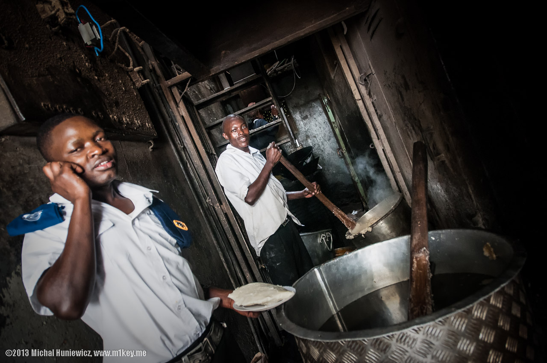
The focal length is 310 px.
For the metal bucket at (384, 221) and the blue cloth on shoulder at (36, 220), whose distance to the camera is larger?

That's the metal bucket.

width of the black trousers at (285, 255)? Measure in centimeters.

About 36.5 centimeters.

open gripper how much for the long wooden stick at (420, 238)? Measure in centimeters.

5.6 centimeters wide.

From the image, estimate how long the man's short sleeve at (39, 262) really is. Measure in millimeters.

I'd say 230 millimeters.

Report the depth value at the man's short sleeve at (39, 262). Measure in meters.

That's 0.873 meters.

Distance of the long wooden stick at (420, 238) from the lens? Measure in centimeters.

108.7 centimeters from the camera.

